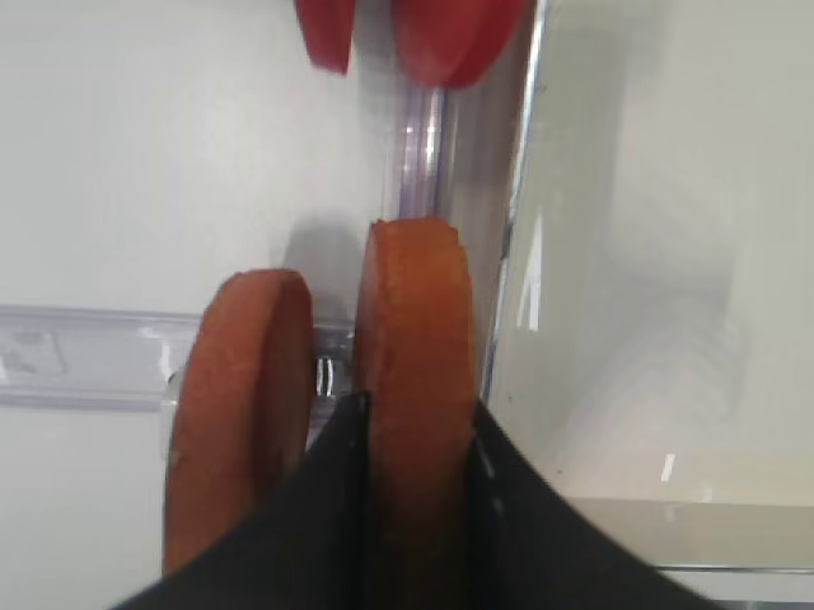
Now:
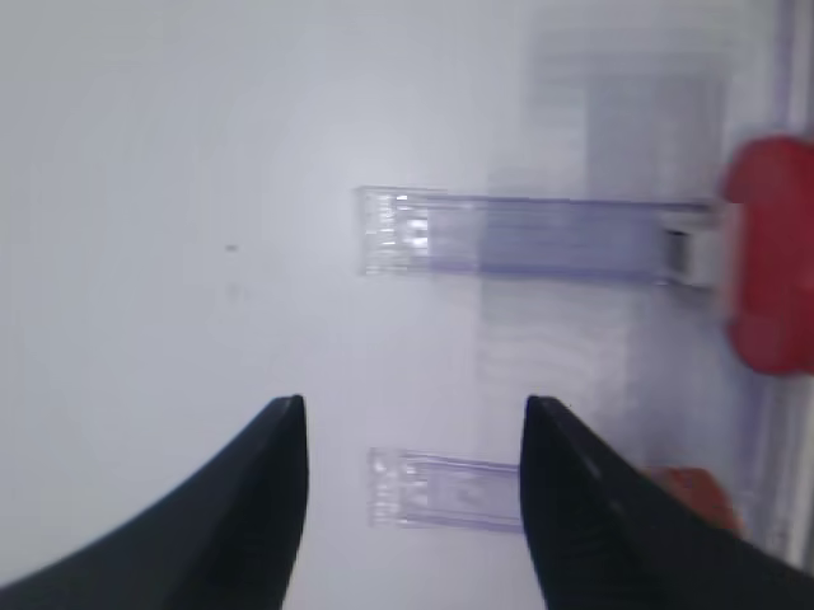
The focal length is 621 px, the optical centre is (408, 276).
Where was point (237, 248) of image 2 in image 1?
out of view
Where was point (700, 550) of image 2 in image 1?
on the gripper
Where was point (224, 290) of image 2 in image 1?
out of view
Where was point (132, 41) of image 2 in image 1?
out of view
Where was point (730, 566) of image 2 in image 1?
on the gripper
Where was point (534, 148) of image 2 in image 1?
out of view
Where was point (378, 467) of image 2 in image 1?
out of view
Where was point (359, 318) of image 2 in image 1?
out of view
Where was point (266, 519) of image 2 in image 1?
on the gripper
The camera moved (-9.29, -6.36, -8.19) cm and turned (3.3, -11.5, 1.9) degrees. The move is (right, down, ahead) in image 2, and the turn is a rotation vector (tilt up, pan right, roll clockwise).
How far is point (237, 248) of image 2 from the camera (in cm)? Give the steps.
Same point in image 1: out of view, so can't triangulate
Depth ~ 29.3 cm
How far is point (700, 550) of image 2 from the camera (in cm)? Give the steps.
Same point in image 1: it moves with the camera, so can't triangulate
Depth ~ 6.9 cm
